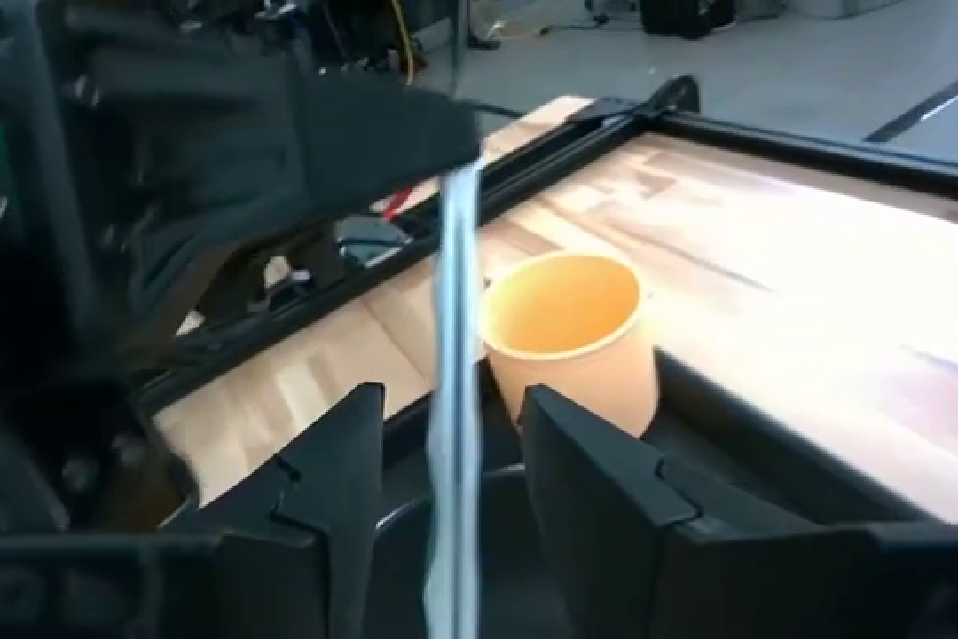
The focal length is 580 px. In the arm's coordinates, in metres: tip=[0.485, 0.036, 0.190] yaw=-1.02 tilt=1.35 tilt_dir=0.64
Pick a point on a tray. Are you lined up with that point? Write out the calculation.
Tray: at (708, 432)
Where the gripper would land if it went straight down: below the image
Offset right in the image ≈ 0.079 m
Offset up in the image ≈ 0.136 m
Image right, in the arm's axes = (cos(yaw), sin(yaw)) = (cos(-1.02), sin(-1.02)) = (0.523, -0.852)
Image up, in the arm's axes = (-sin(yaw), cos(yaw)) = (0.852, 0.523)
Move = offset right × image right + offset up × image up = 0.079 × (0.523, -0.852) + 0.136 × (0.852, 0.523) = (0.157, 0.004) m
Target = tip + move = (0.485, 0.036) + (0.157, 0.004) = (0.642, 0.040) m
Distance to move = √(0.157² + 0.004²) = 0.157 m
Lined up (within 0.02 m)? 0.157 ≥ 0.02, so no
